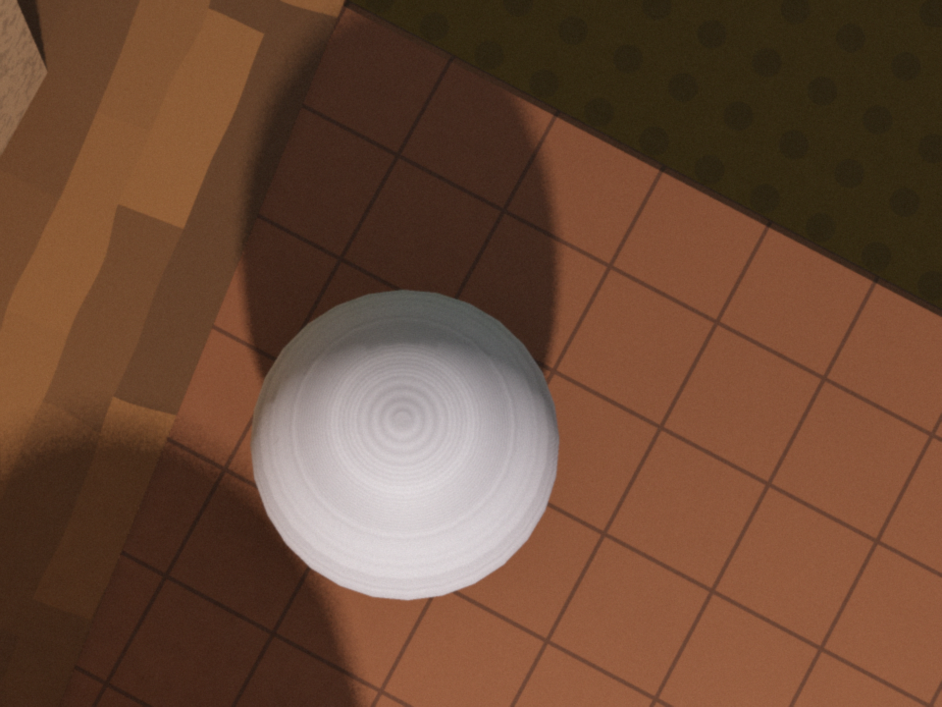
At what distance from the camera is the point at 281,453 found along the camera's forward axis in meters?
0.696

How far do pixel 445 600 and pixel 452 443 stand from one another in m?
0.059

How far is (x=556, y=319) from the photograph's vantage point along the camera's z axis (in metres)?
0.747

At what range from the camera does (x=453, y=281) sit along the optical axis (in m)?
0.748

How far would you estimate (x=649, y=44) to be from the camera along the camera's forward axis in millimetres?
1674

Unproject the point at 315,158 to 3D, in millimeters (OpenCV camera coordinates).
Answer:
(-30, -38, 752)

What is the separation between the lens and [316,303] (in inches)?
29.43

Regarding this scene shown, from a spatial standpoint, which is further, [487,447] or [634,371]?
[634,371]

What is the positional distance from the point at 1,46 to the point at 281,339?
0.081m

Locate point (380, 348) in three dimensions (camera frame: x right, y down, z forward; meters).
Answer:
(-0.016, -0.001, 0.692)

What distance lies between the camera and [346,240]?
75.0cm

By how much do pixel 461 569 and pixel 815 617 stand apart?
0.078 m

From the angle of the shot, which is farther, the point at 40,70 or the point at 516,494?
the point at 40,70

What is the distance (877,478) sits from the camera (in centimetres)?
74.1

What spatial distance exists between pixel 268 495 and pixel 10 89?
0.095 m

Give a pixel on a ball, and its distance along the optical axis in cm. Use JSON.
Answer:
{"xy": [404, 444], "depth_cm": 68.5}

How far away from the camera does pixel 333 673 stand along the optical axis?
0.735 metres
